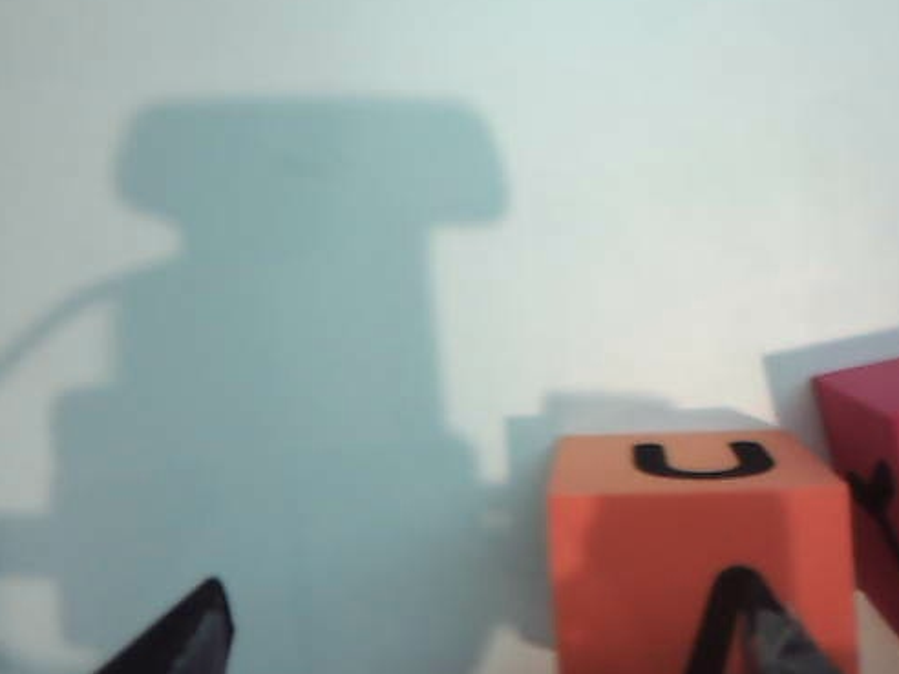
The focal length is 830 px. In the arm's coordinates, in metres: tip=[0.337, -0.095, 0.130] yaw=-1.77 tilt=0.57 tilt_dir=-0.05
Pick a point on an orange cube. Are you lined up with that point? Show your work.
Orange cube: at (653, 512)
Where the gripper would land: (532, 519)
Offset right in the image ≈ 0.021 m
Offset up in the image ≈ 0.002 m
Image right, in the arm's axes = (cos(yaw), sin(yaw)) = (cos(-1.77), sin(-1.77)) = (-0.198, -0.980)
Image up, in the arm's axes = (-sin(yaw), cos(yaw)) = (0.980, -0.198)
Move = offset right × image right + offset up × image up = 0.021 × (-0.198, -0.980) + 0.002 × (0.980, -0.198) = (-0.002, -0.021) m
Target = tip + move = (0.337, -0.095) + (-0.002, -0.021) = (0.335, -0.116) m
Distance to move = √((-0.002)² + (-0.021)²) = 0.021 m
Lined up (within 0.02 m)? 0.021 ≥ 0.02, so no
